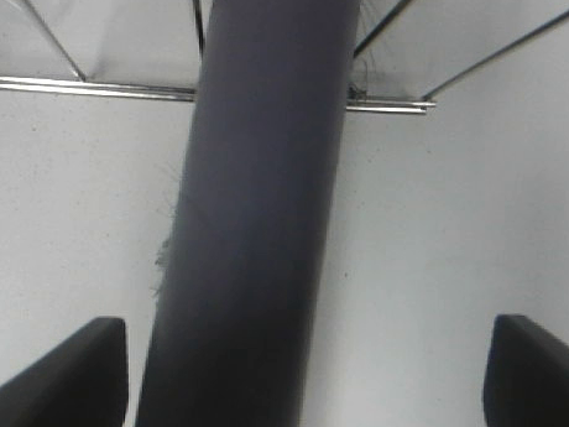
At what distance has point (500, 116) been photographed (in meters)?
0.224

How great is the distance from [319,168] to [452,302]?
0.413 ft

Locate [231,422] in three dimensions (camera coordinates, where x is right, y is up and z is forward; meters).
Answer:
(-0.009, -0.037, 0.112)

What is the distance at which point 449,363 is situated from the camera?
0.226 metres

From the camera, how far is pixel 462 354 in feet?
0.742

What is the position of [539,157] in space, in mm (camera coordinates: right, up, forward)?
(94, 21, 226)

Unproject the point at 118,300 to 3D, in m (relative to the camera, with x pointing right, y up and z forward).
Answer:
(-0.056, -0.029, 0.213)

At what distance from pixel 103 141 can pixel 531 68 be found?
155mm

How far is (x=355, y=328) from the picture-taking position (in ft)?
0.727

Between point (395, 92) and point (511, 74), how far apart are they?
0.044m

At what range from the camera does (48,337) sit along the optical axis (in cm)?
21.1

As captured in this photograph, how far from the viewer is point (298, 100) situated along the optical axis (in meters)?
0.117

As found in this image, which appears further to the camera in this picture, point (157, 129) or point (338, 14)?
point (157, 129)

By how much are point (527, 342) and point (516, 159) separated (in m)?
0.136

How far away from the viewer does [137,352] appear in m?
0.214

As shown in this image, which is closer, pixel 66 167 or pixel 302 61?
pixel 302 61

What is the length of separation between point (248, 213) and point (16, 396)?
0.156ft

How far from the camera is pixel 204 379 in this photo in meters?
0.113

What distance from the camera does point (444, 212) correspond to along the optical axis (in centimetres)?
22.3

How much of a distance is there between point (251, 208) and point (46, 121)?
0.399 ft

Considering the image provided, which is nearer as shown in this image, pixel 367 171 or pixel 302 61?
pixel 302 61
